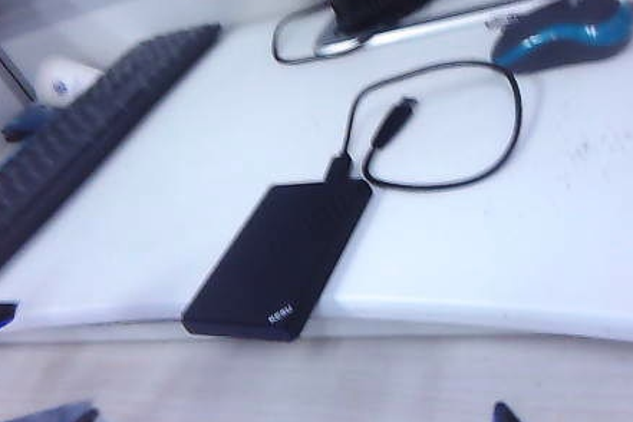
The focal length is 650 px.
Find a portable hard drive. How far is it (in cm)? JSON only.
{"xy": [266, 283], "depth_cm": 37.2}
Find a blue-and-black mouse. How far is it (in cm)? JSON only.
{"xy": [579, 27], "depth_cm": 42.4}
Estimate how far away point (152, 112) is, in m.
0.689
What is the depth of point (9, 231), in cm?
55.4
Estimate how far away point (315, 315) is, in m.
0.367
